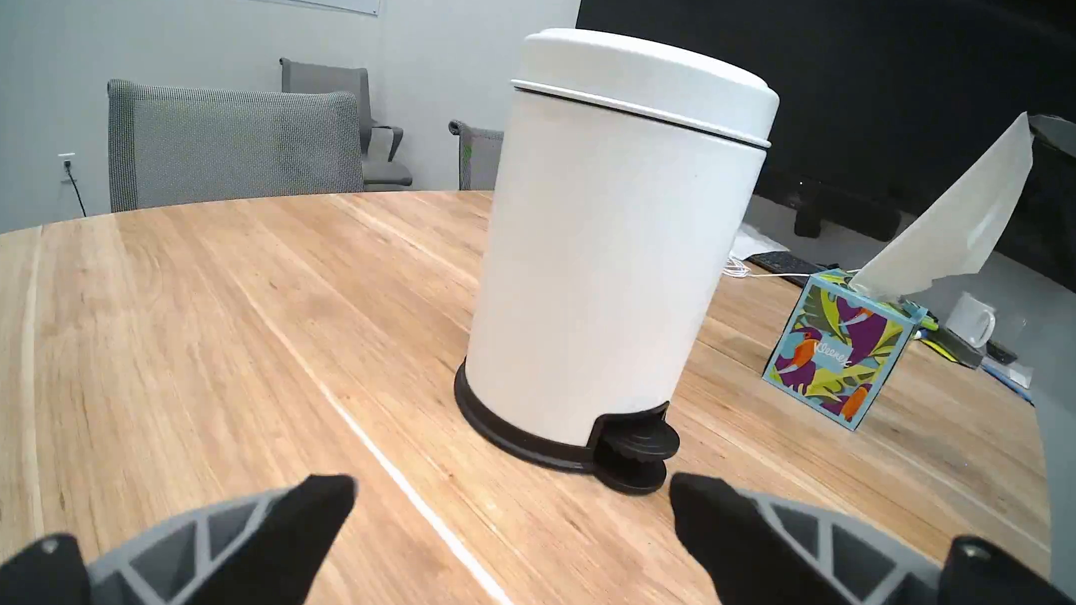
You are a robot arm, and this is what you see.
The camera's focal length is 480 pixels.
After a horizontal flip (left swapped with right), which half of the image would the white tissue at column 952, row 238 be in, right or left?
Left
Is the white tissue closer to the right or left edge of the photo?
Right
